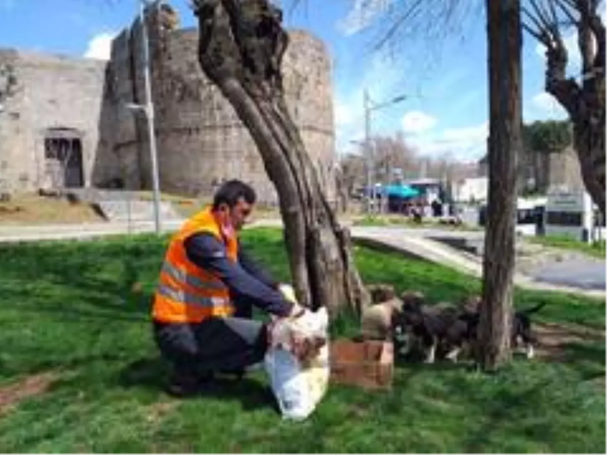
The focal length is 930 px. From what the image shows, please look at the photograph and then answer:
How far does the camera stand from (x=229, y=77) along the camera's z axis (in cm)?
769

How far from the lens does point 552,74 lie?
44.3 ft

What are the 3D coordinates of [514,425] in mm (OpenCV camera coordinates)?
(1226, 1153, 5391)

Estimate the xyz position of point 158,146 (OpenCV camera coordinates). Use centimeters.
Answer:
(-779, -432, 4959)

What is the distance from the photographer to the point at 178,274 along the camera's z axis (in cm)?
562

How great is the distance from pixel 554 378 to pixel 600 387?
0.31 m

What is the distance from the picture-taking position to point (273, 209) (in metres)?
43.9

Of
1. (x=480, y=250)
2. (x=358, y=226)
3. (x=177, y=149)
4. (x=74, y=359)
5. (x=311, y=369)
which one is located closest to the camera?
(x=311, y=369)

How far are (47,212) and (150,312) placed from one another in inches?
1156

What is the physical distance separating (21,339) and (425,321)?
3.62m

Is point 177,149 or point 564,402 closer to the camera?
point 564,402

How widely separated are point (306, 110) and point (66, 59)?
1418 cm

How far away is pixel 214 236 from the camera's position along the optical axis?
5.48 meters

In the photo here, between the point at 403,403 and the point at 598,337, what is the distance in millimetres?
3896

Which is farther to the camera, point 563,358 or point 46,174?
point 46,174

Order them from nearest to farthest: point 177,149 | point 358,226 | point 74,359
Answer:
point 74,359
point 358,226
point 177,149

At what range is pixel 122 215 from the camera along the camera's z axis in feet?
124

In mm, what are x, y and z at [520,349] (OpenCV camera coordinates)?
(1687, 947, 7207)

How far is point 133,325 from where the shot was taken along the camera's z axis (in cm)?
838

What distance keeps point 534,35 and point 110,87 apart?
143ft

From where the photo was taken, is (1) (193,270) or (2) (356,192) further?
(2) (356,192)

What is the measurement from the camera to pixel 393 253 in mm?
22516

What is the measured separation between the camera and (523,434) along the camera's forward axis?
5.24 m
